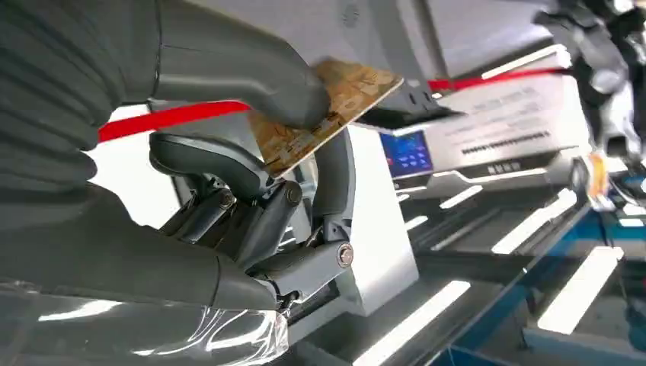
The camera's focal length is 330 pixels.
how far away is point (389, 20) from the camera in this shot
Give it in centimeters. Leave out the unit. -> 133
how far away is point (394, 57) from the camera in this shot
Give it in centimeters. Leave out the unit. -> 131
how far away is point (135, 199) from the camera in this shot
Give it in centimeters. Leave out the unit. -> 273
